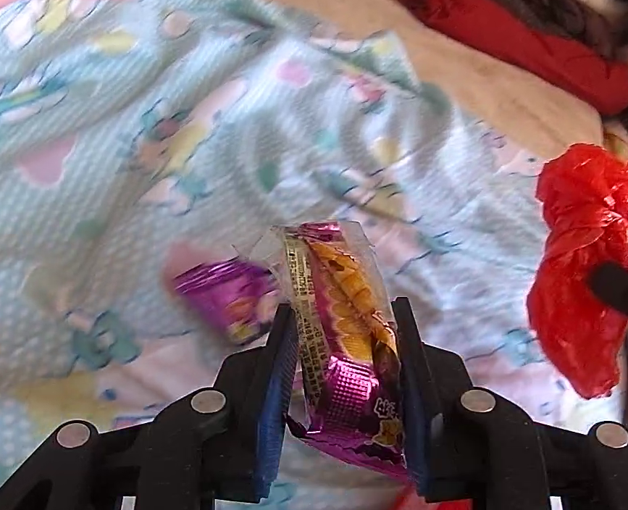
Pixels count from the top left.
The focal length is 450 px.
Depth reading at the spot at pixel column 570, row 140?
53.3 cm
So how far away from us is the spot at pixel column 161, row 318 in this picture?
17.8 cm
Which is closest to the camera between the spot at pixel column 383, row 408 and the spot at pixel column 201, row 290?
the spot at pixel column 383, row 408
